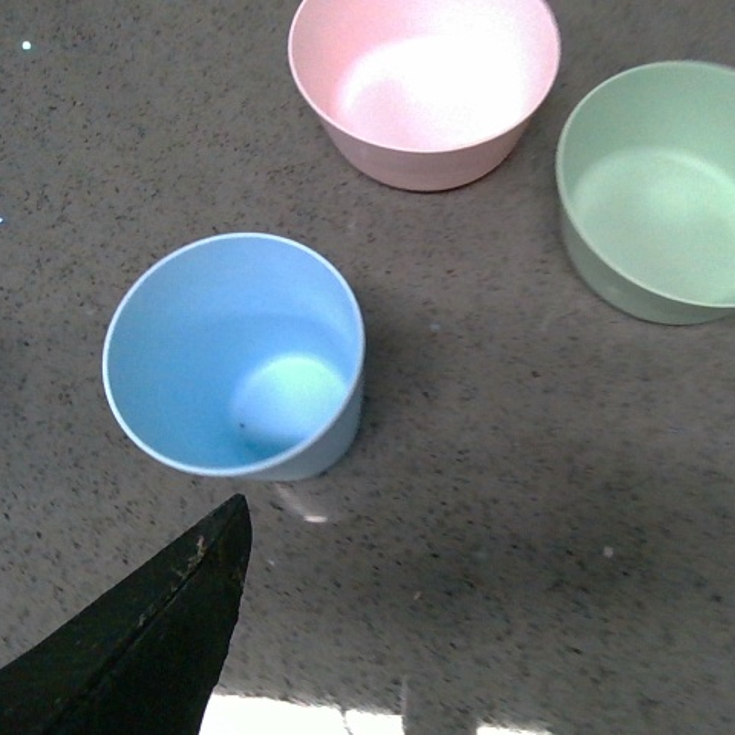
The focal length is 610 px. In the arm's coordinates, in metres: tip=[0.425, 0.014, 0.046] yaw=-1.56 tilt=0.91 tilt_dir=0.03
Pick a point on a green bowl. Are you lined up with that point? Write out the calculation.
Green bowl: at (703, 184)
Spot straight below the gripper: (466, 574)
Offset right in the picture ≈ 0.114 m
Offset up in the picture ≈ 0.179 m
Picture right, in the arm's axes = (cos(yaw), sin(yaw)) = (cos(-1.56), sin(-1.56)) = (0.011, -1.000)
Picture up, in the arm's axes = (-sin(yaw), cos(yaw)) = (1.000, 0.011)
Move = offset right × picture right + offset up × picture up = 0.114 × (0.011, -1.000) + 0.179 × (1.000, 0.011) = (0.180, -0.112) m
New position = tip + move = (0.425, 0.014) + (0.180, -0.112) = (0.605, -0.098) m
Length of the move = √(0.180² + (-0.112)²) = 0.212 m
Lined up (within 0.02 m)? 0.212 ≥ 0.02, so no
